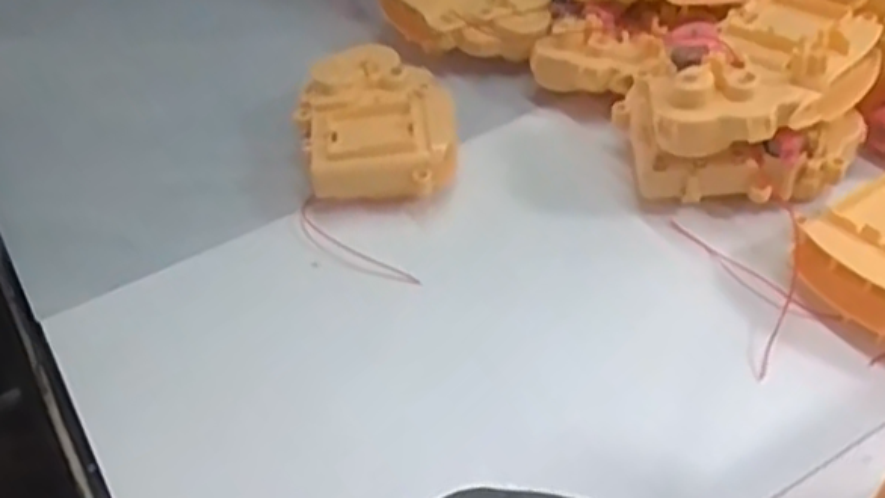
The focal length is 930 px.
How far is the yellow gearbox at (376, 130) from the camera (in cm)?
43.9
